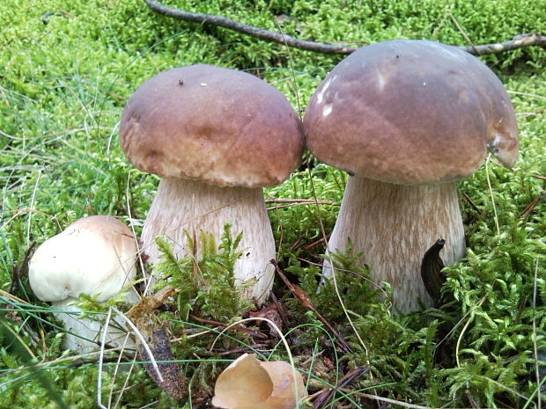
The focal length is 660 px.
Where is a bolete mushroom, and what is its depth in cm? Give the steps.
Location: (407, 150)
Edge pixels: (396, 306), (423, 42)
Size in pixels = sqrt((423 - 396)^2 + (306 - 42)^2) = 265 px
True size: about 12.5 cm
Distance from the camera = focal length * true size / size in pixels = 660 * 12.5 / 265 = 31.1 cm
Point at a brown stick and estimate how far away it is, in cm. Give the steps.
Location: (311, 308)
Edge pixels: (271, 260), (350, 352)
Size in pixels = sqrt((350 - 271)^2 + (352 - 260)^2) = 121 px
True size: about 6.5 cm
Distance from the camera = focal length * true size / size in pixels = 660 * 6.5 / 121 = 35.5 cm
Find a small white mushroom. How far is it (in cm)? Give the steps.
Location: (88, 273)
Edge pixels: (72, 349), (95, 215)
Size in pixels = sqrt((95 - 72)^2 + (349 - 215)^2) = 136 px
True size: about 6.9 cm
Distance from the camera = focal length * true size / size in pixels = 660 * 6.9 / 136 = 33.5 cm
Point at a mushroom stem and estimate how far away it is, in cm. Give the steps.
Location: (399, 232)
Edge pixels: (339, 211), (462, 255)
Size in pixels = sqrt((462 - 339)^2 + (255 - 211)^2) = 131 px
True size: about 7.1 cm
Distance from the camera = focal length * true size / size in pixels = 660 * 7.1 / 131 = 35.8 cm
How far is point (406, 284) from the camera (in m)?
0.36
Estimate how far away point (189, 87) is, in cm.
32.3
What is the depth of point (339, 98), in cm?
31.2
